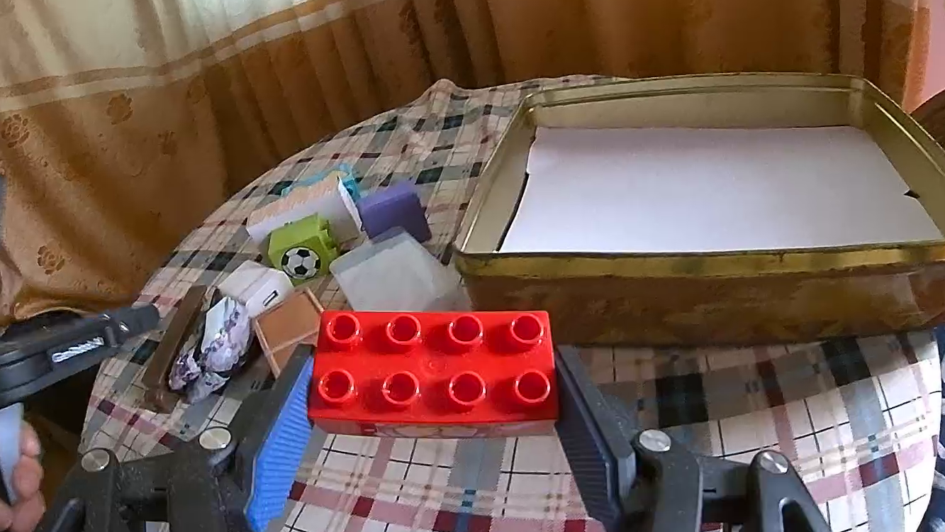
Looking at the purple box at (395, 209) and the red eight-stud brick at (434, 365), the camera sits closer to the red eight-stud brick.
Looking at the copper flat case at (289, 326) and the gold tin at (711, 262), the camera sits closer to the gold tin.
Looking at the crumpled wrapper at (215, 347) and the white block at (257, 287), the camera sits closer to the crumpled wrapper.
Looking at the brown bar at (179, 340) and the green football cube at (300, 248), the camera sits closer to the brown bar.
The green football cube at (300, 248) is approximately 4.8 cm in width.
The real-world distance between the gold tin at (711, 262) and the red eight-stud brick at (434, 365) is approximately 10.5 cm.
